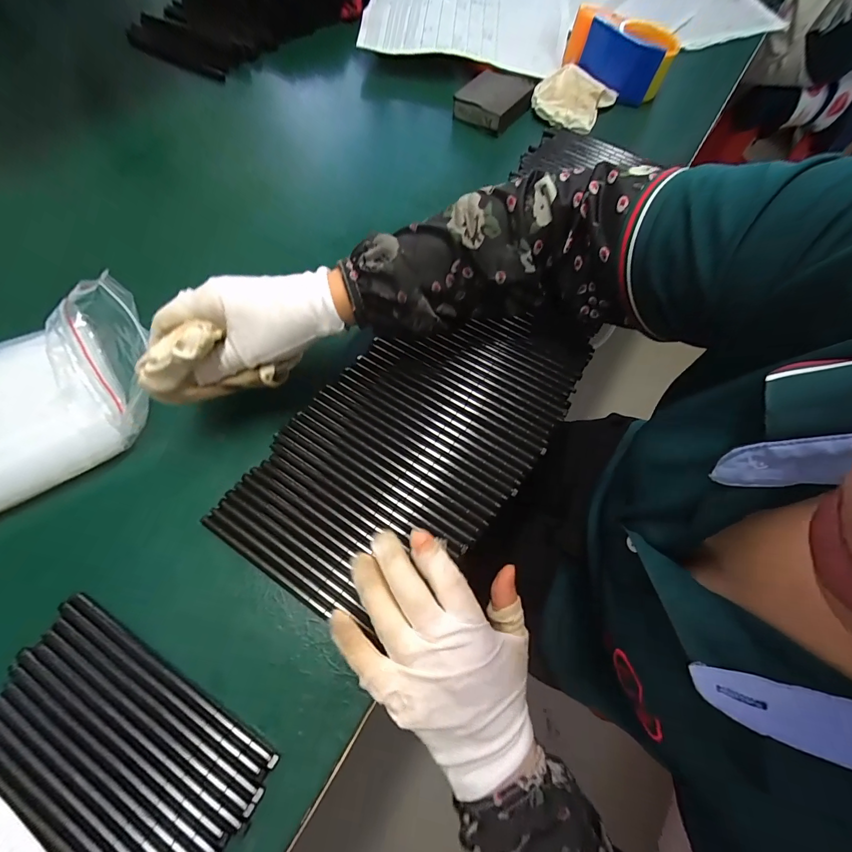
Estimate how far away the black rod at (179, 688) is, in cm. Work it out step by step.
Endpoints: (60, 616), (262, 784)
Actual span ≈ 16.9 cm
Span in pixels = √((262 − 60)² + (784 − 616)²) = 263 px
Focal length ≈ 380 px
Distance from the camera = focal length × actual span / span in pixels = 380 × 16.9 / 263 = 24.4 cm
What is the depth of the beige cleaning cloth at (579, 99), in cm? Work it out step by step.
Endpoints: (537, 84), (595, 124)
Actual span ≈ 8.7 cm
Span in pixels = √((595 − 537)² + (124 − 84)²) = 70 px
Distance from the camera = focal length × actual span / span in pixels = 380 × 8.7 / 70 = 47.2 cm
